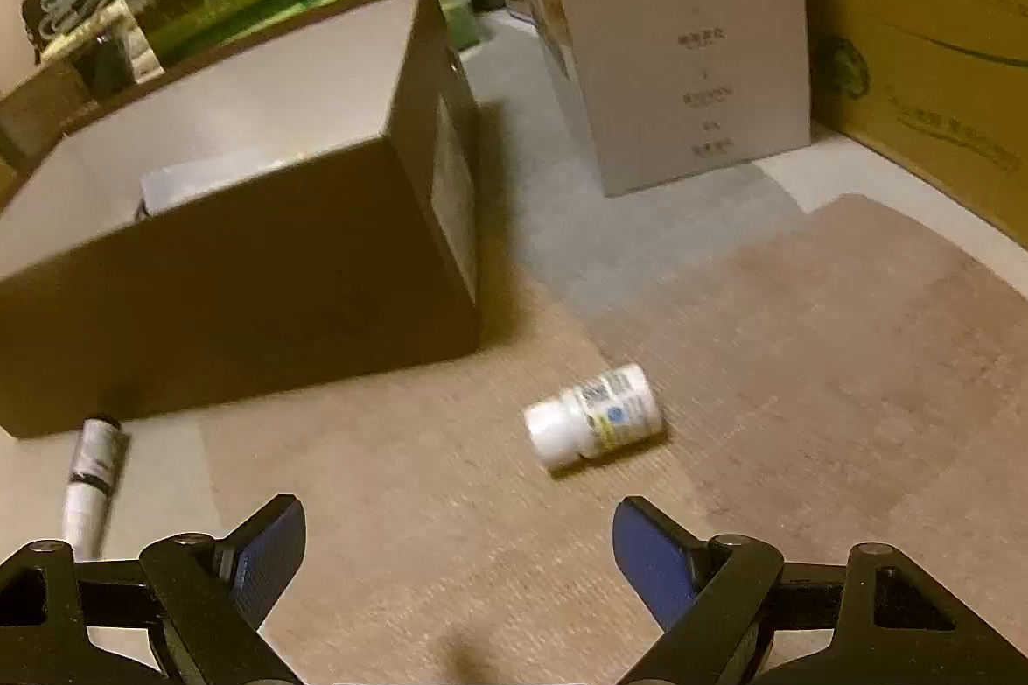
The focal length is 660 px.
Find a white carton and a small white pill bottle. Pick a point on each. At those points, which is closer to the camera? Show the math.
White carton: pixel (662, 7), depth ~ 27.4 cm
Small white pill bottle: pixel (593, 416), depth ~ 23.3 cm
Depths: 23.3 < 27.4
Closer: small white pill bottle
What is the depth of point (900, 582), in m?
0.072
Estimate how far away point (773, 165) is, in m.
0.331
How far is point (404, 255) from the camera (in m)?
0.262
